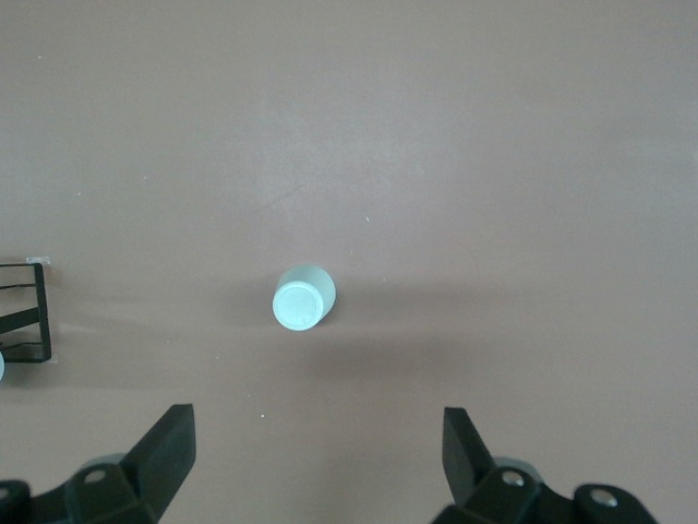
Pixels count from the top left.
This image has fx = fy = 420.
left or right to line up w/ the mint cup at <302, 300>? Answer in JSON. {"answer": "left"}
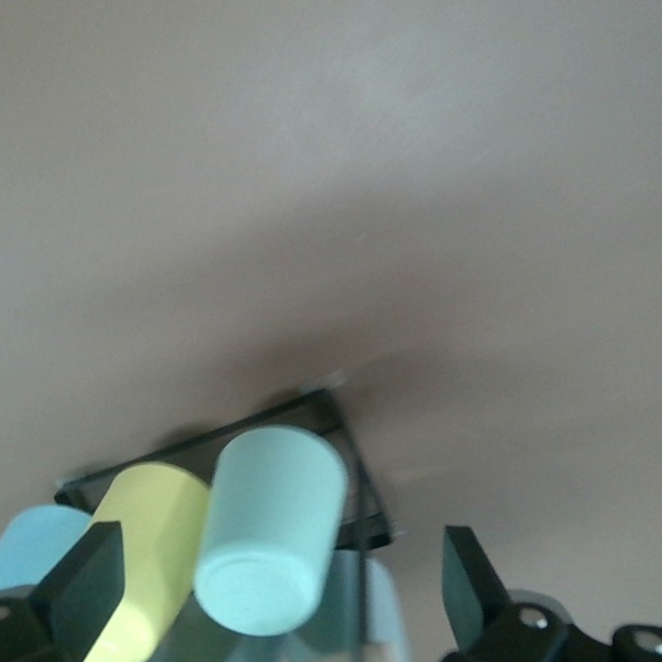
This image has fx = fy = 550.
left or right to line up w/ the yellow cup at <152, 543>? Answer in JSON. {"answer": "left"}
